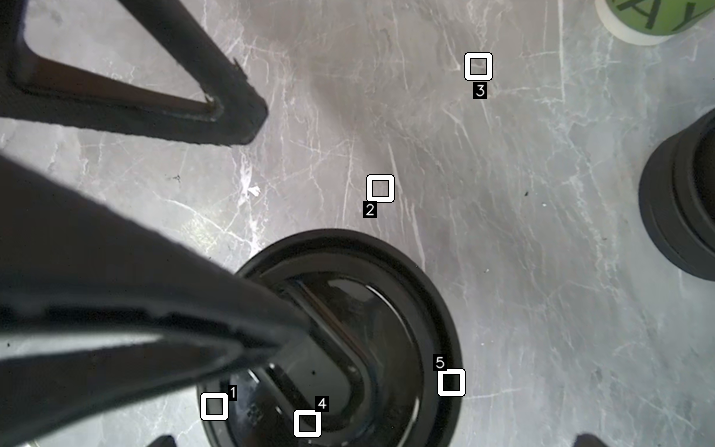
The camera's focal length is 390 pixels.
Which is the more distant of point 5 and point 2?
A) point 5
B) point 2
B
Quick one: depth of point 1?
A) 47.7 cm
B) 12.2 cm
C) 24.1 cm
B
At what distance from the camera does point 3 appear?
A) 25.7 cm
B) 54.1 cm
A
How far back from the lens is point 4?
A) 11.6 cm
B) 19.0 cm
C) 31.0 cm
A
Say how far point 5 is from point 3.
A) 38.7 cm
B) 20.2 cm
B
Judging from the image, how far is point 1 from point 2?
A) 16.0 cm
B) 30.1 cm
A
